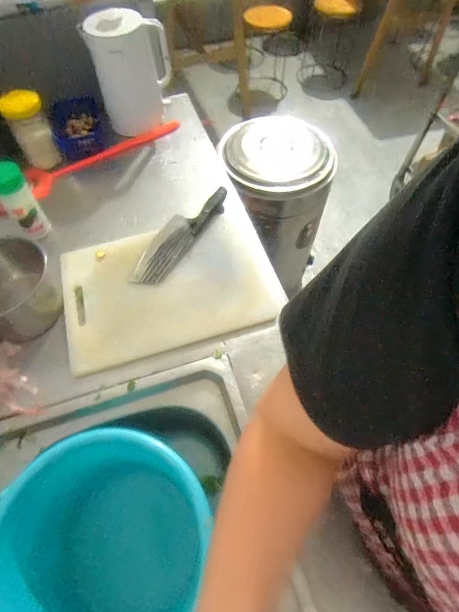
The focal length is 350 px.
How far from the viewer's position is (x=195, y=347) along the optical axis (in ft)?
2.085

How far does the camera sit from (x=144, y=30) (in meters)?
0.797

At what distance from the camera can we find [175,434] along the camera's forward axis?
70.7 centimetres

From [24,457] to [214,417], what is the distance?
1.021 ft

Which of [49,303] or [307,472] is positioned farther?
[49,303]

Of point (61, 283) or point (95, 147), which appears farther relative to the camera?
point (95, 147)

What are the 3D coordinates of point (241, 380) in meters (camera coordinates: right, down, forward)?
(0.019, 0.128, 0.613)

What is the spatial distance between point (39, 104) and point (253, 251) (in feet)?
1.999

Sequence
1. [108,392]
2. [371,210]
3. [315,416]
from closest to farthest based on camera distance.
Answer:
[315,416]
[108,392]
[371,210]

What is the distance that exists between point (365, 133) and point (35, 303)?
228.0 cm

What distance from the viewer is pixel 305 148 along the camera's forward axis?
1.148 metres

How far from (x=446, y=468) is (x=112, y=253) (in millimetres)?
676

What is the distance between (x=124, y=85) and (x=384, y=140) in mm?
1832

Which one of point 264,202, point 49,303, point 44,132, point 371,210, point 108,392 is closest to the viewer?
point 108,392

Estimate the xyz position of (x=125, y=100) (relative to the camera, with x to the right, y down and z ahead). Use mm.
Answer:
(-283, -553, 936)

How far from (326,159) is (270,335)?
74.9 cm

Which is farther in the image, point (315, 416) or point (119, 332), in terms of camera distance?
point (119, 332)

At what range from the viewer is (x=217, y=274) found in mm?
710

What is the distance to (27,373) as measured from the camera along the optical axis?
0.603 meters

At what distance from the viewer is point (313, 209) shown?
3.824ft

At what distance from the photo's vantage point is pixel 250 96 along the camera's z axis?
98.42 inches

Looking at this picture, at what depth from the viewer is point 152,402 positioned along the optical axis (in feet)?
1.970

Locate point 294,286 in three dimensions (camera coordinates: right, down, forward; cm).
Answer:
(25.7, -7.8, 142.6)
